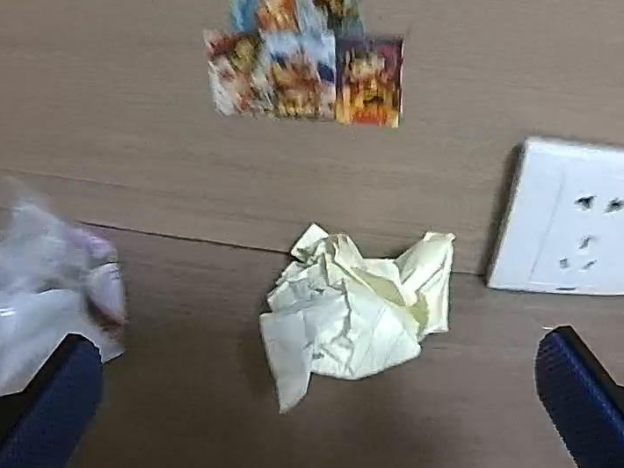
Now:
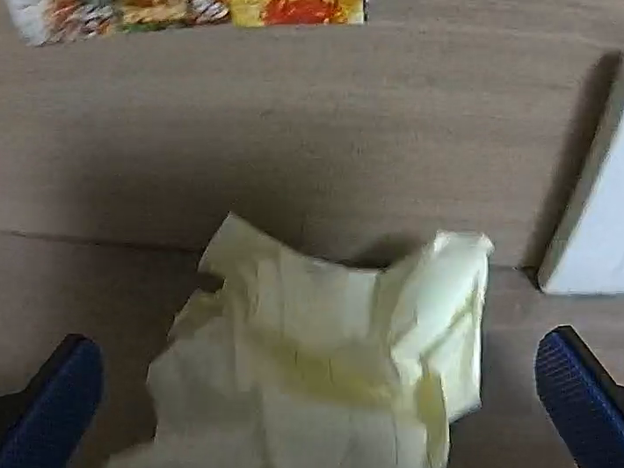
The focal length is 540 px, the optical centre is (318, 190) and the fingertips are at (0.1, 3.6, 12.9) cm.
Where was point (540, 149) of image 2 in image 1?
[482, 197]
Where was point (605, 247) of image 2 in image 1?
[520, 258]
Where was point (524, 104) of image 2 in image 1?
[474, 171]
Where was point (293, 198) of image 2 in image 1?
[347, 217]
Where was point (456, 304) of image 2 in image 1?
[435, 265]
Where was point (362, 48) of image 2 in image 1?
[395, 139]
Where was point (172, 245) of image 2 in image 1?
[268, 247]
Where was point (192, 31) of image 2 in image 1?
[314, 122]
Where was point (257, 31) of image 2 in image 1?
[346, 125]
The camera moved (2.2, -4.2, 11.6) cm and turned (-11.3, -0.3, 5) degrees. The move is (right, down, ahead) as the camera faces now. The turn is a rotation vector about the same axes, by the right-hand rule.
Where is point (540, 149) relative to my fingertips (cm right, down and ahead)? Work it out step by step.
Same point in image 1: (482, 197)
Lens distortion: large, but it mostly cancels out here
Corrected for the turn = (482, 197) rotated by (11.3, 0.3, -5) degrees = (484, 74)
Parallax in y = 74 - 149 = -75 px
Pixels from centre = 74 - 190 = -116 px
Depth = (focal length * move down - pixels from centre * move ahead) / parallax = (540 * (-4.2) - (-116) * 11.6) / (-75) = (-2268 - (-1345.6)) / (-75) = -922.4 / (-75) = 12.3 cm
Right of the camera: about 5.4 cm
Down from the camera: about -1.0 cm
From the fingertips = (right, down, depth) - fingertips = (5.4, -1.0, 12.3) - (0.1, 3.6, 12.9) = (5.3, -4.6, -0.6) cm
Between the fingers? no
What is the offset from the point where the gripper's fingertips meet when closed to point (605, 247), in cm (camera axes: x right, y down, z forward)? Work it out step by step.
Same point in image 1: (520, 258)
Lens distortion: large, but it mostly cancels out here
Corrected for the turn = (520, 258) rotated by (11.3, 0.3, -5) degrees = (523, 133)
Parallax in y = 133 - 247 = -114 px
Pixels from centre = 133 - 190 = -57 px
Depth = (focal length * move down - pixels from centre * move ahead) / parallax = (540 * (-4.2) - (-57) * 11.6) / (-114) = (-2268 - (-661.2)) / (-114) = -1606.8 / (-114) = 14.1 cm
Right of the camera: about 8.3 cm
Down from the camera: about 1.7 cm
From the fingertips = (right, down, depth) - fingertips = (8.3, 1.7, 14.1) - (0.1, 3.6, 12.9) = (8.2, -1.9, 1.2) cm
Between the fingers? no
